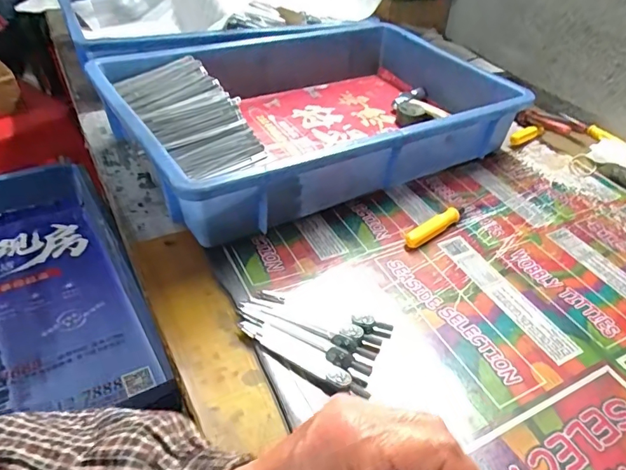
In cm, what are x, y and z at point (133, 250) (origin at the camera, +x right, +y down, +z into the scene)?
(-16.2, 1.5, 43.4)

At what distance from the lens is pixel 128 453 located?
0.702 feet

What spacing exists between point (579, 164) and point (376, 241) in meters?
0.32

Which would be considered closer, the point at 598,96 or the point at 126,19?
the point at 598,96

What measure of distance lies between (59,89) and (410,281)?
137.0 centimetres

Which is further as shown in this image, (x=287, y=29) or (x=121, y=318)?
(x=287, y=29)

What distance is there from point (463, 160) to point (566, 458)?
347mm

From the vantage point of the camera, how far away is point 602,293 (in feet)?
1.34

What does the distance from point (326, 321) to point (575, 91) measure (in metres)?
0.55

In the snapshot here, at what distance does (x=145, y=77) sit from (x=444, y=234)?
364 millimetres

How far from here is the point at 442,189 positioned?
1.698 feet

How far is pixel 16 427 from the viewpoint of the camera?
0.25 meters

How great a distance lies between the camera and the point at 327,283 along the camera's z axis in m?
0.40

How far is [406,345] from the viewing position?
35.4cm

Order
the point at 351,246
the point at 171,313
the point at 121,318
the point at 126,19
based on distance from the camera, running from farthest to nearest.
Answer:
1. the point at 126,19
2. the point at 121,318
3. the point at 351,246
4. the point at 171,313

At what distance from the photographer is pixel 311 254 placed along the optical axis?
432mm

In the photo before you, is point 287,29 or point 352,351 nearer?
point 352,351

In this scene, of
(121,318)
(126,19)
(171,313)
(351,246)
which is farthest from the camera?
(126,19)

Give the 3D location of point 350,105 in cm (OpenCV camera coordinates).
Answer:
(5.3, -17.9, 65.6)

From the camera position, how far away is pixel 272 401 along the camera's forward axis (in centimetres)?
31.6

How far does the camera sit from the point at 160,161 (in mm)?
382

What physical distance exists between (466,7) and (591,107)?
0.27 m

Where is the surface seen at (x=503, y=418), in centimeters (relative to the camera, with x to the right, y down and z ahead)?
(13.2, 12.7, 31.2)
